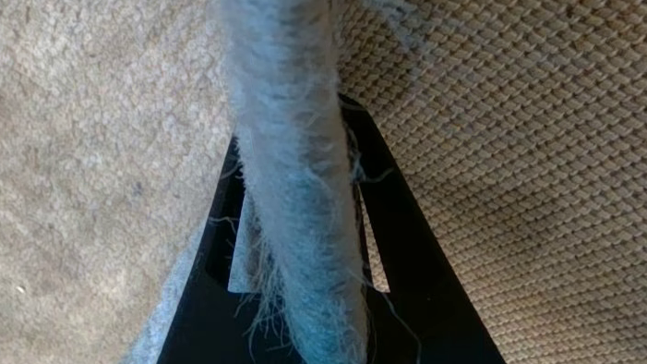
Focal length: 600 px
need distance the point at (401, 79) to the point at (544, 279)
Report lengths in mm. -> I get 80mm.
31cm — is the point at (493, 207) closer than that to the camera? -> yes
